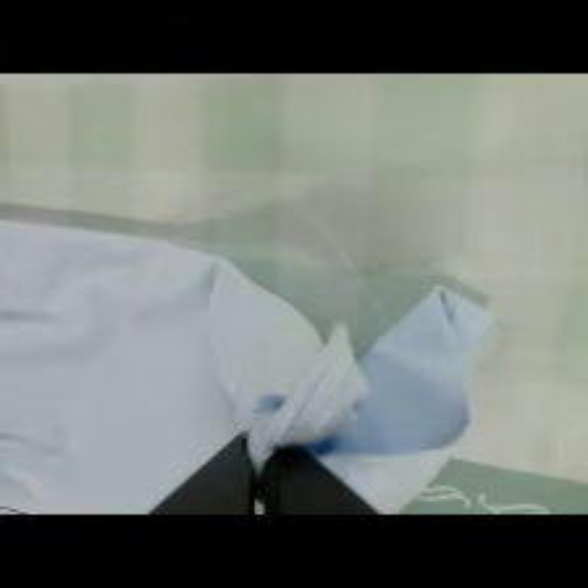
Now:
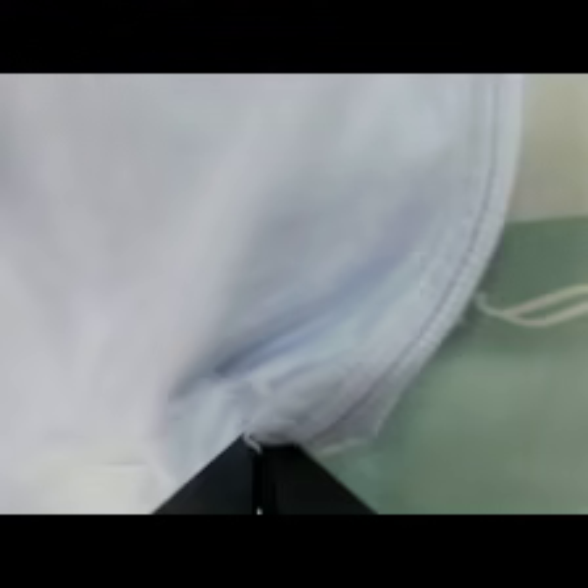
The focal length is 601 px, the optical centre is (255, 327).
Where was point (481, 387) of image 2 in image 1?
out of view
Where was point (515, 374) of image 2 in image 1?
out of view
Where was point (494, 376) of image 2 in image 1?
out of view
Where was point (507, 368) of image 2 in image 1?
out of view
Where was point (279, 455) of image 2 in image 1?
on the gripper
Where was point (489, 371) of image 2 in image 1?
out of view
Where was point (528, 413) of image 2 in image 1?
out of view
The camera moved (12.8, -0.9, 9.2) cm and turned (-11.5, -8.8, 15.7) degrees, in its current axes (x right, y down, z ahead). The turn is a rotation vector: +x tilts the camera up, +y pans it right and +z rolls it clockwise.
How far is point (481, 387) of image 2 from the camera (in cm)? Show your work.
In image 1: out of view, so can't triangulate
Depth ≈ 15.7 cm
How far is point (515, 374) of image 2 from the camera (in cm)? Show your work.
In image 1: out of view, so can't triangulate
Depth ≈ 15.1 cm
